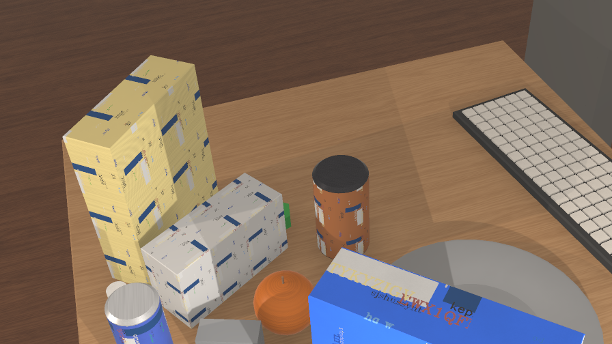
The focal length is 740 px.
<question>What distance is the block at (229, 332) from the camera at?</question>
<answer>Approximately 79.6 centimetres.</answer>
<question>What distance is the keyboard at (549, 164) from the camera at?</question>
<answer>Approximately 100.4 centimetres.</answer>
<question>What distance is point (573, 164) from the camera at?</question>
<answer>Approximately 99.8 centimetres.</answer>
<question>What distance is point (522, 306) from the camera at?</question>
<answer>Approximately 84.2 centimetres.</answer>
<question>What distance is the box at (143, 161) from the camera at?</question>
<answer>Approximately 81.1 centimetres.</answer>
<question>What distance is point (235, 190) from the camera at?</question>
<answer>Approximately 88.7 centimetres.</answer>
